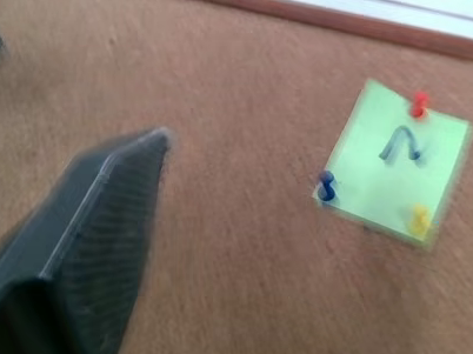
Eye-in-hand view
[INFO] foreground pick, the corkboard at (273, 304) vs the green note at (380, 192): corkboard
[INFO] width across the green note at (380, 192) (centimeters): 5.4
